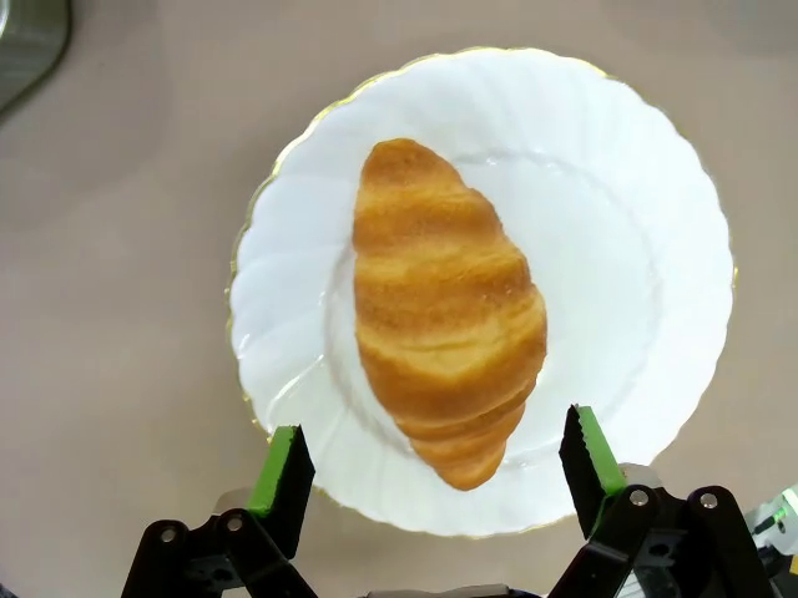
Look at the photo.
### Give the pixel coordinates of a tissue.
not in this picture

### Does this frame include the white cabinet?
no

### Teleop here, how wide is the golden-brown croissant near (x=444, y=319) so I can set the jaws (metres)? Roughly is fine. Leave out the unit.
0.07

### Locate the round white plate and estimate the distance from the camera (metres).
(x=648, y=224), 0.16 m

